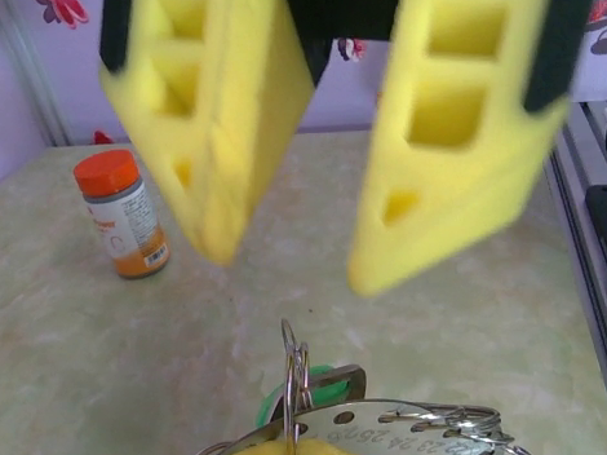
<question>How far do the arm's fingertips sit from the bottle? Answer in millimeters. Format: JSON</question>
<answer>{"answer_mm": 371}</answer>
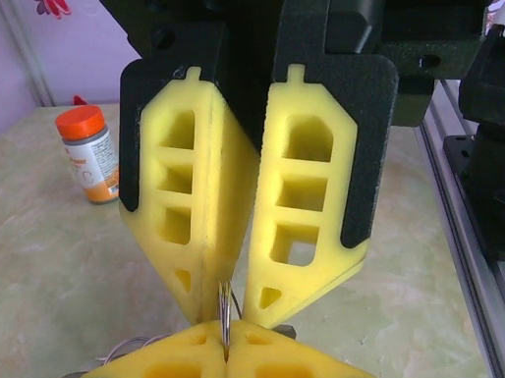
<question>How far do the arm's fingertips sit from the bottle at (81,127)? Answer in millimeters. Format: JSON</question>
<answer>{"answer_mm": 372}</answer>
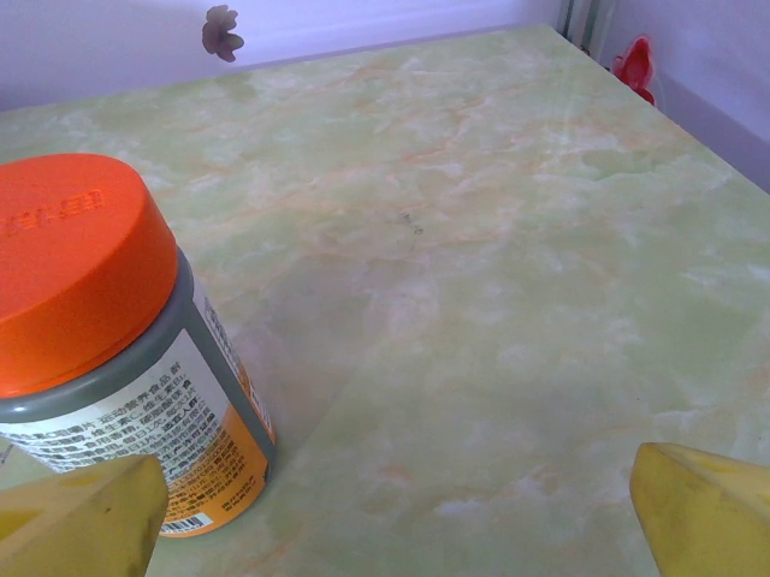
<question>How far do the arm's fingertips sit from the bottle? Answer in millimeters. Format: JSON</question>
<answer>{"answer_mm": 57}</answer>
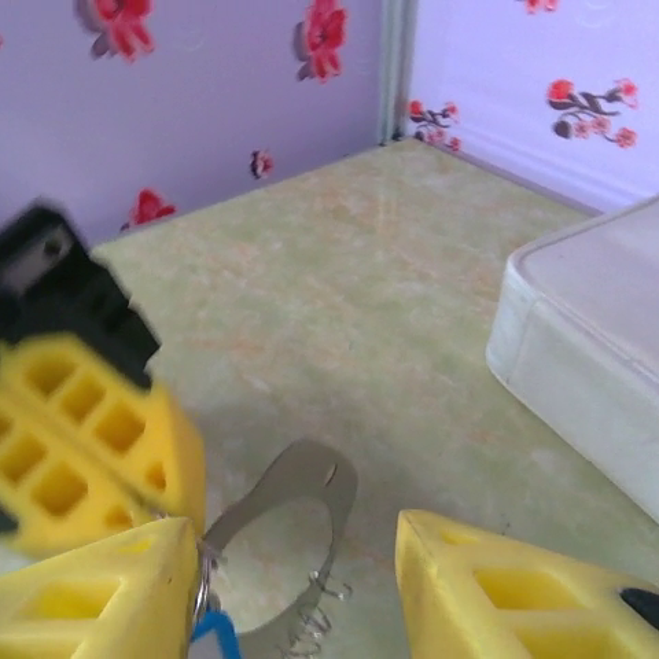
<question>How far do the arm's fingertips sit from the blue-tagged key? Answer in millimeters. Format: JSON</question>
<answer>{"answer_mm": 47}</answer>
